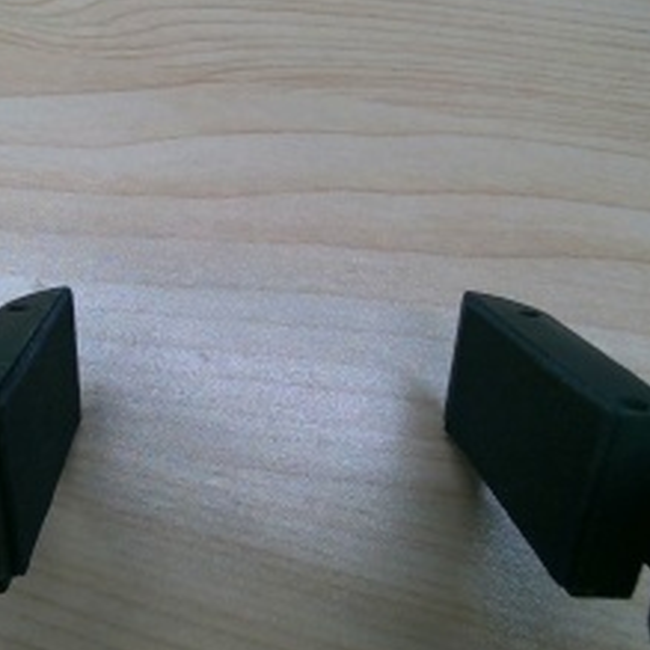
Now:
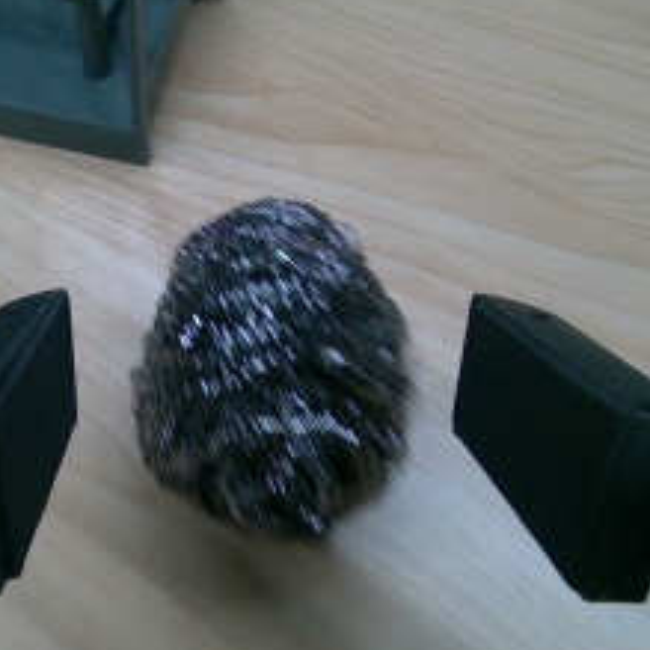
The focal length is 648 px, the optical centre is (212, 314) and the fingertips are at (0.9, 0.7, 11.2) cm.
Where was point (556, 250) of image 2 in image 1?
[13, 100]
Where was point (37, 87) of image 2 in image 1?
out of view
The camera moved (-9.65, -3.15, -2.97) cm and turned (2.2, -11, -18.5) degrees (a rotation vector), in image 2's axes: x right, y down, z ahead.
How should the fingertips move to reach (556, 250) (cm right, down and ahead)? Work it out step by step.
Match in image 1: (13, 100)
Lens distortion: small
Corrected for the turn = (13, 100) rotated by (-2.2, 11, 18.5) degrees = (213, 102)
Disparity in x = 213 - 556 = -343 px
Pixels from centre = 213 - 212 = 1 px
Depth = (focal length · move right - pixels from centre · move ahead) / disparity = (648 · (-9.65) - 1 · (-2.97)) / (-343) = (-6253.2 - (-2.97)) / (-343) = -6250.23 / (-343) = 18.2 cm
Right of the camera = (x - centre x) · depth / focal length = (556 - 212) · 18.2 / 648 = 9.7 cm
Down from the camera = (y - centre y) · depth / focal length = (250 - 314) · 18.2 / 648 = -1.8 cm
Offset = (right, down, depth) - fingertips = (9.7, -1.8, 18.2) - (0.9, 0.7, 11.2) = (8.8, -2.5, 7.0) cm
Between the fingers? no
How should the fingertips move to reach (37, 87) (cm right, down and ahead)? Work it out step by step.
Match in image 1: out of view, so can't triangulate
Estimated depth ≈ 19.0 cm
Right of the camera = (x - centre x) · depth / focal length = (37 - 212) · 19.0 / 648 = -5.1 cm
Down from the camera = (y - centre y) · depth / focal length = (87 - 314) · 19.0 / 648 = -6.7 cm
Offset = (right, down, depth) - fingertips = (-5.1, -6.7, 19.0) - (0.9, 0.7, 11.2) = (-6.0, -7.4, 7.8) cm
Between the fingers? no
